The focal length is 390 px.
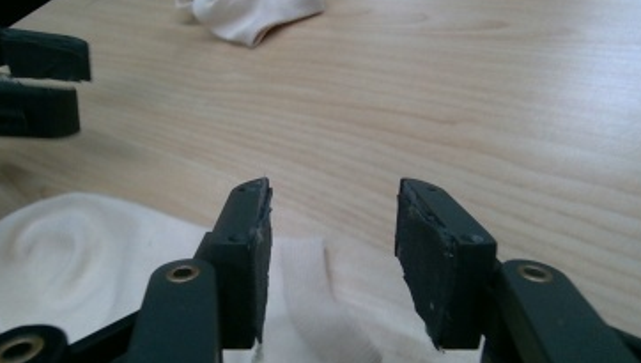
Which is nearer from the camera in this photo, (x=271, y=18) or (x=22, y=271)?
(x=22, y=271)

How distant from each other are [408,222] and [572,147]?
0.128 meters

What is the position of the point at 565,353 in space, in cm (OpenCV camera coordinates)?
(3.3, 2.3, 5.3)

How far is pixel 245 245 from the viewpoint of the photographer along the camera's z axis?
0.071 metres

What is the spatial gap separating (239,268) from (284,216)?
0.361 ft

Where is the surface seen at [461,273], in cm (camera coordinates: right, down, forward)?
(2.6, 1.7, 7.3)

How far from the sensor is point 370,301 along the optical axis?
0.150 metres

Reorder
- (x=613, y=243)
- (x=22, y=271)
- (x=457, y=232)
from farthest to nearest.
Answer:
(x=22, y=271), (x=613, y=243), (x=457, y=232)

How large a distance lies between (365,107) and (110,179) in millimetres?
154

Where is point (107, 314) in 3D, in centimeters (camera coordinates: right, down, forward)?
(-9.0, 5.6, 15.6)

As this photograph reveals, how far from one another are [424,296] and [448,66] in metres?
0.180

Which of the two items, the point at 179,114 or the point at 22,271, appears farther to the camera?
the point at 179,114

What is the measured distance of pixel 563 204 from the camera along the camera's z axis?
0.532 feet

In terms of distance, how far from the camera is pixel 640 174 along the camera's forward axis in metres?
0.165

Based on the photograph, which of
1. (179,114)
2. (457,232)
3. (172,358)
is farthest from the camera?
(179,114)

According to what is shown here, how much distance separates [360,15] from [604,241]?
212 mm

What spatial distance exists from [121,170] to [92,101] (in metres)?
0.090

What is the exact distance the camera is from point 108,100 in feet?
0.898

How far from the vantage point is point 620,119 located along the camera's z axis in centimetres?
18.5

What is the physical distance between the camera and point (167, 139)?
23.4cm

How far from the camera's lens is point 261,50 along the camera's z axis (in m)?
0.279

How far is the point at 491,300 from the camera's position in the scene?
0.073 m
